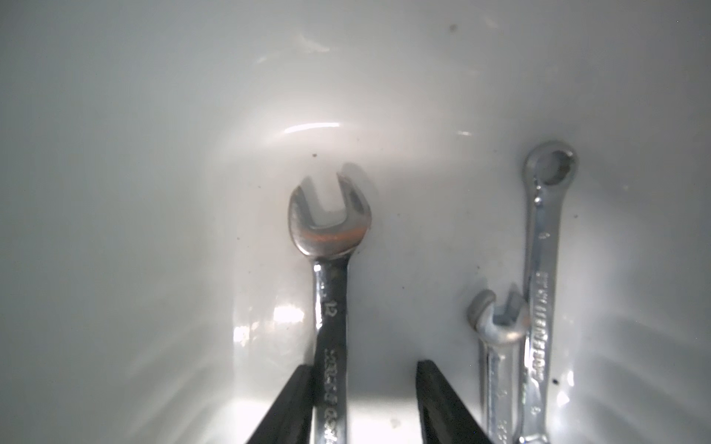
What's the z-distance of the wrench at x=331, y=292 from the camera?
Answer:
That's 8.7 cm.
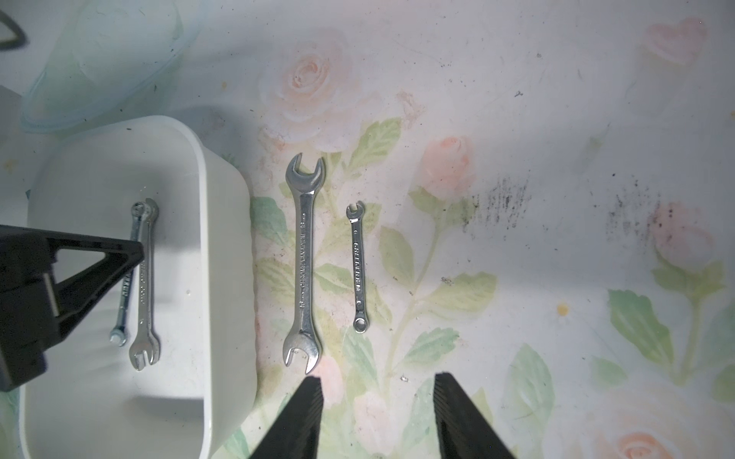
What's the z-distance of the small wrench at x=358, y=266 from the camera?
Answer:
That's 21.6 cm.
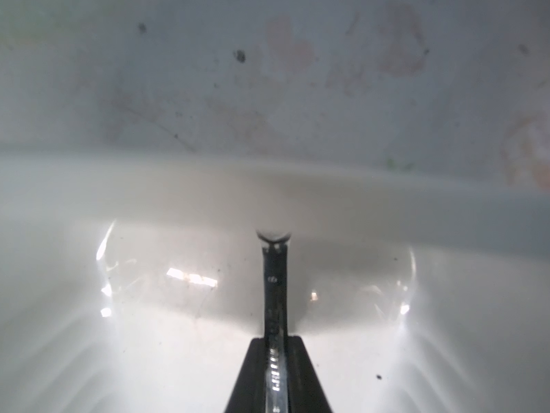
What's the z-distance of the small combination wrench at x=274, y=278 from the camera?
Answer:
That's 9.6 cm.
